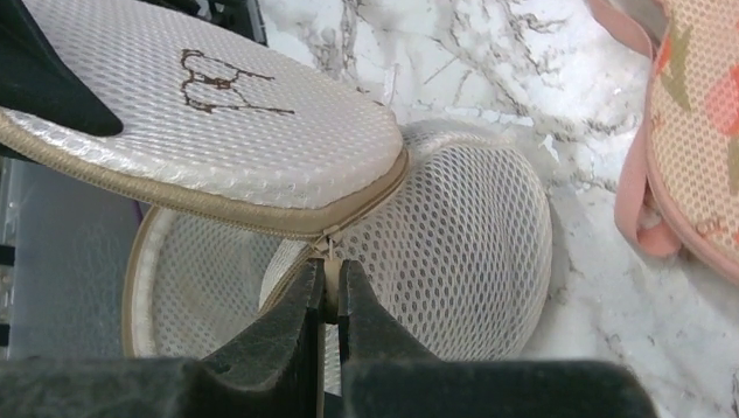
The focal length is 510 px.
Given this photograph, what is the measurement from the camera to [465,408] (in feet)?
0.106

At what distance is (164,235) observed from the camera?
0.687 feet

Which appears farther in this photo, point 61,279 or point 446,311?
point 61,279

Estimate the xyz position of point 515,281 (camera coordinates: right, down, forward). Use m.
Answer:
(0.066, 0.033, 0.230)

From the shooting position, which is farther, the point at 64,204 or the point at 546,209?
the point at 64,204

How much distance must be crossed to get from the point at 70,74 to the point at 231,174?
5.0 cm

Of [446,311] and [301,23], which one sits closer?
[446,311]

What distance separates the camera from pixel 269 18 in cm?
48.7

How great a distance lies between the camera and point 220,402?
41 millimetres

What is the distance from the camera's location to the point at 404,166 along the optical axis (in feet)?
0.566

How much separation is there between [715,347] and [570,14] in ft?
0.645

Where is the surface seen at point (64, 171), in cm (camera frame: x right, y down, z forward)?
(-7.4, -0.9, 12.0)

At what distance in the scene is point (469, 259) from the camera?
20.6 centimetres

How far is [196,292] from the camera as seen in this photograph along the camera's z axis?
21.2 cm

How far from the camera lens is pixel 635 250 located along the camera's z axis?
0.819 ft

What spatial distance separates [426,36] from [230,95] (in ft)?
0.762

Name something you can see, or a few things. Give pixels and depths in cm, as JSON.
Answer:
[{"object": "lid", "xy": [208, 139], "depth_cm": 14.3}]

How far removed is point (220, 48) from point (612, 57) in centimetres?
21.4
